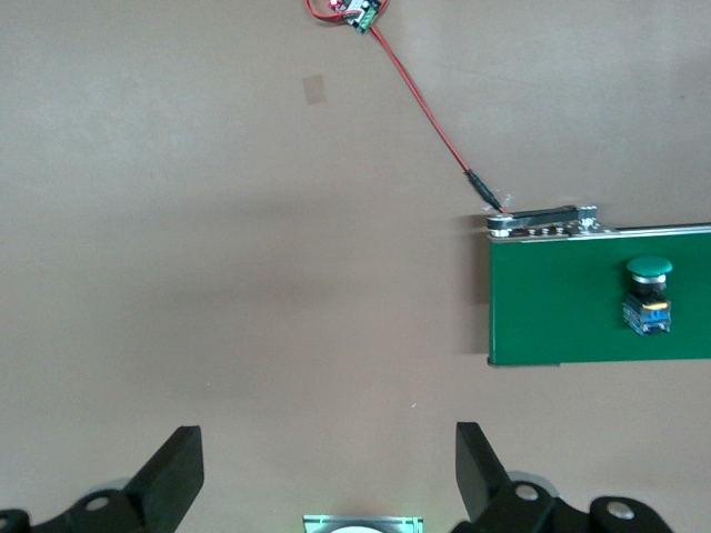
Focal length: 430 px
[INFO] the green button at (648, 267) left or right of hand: Right.
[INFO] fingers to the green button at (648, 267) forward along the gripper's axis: 29.1 cm.
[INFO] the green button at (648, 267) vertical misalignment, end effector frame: Up 4.2 cm.
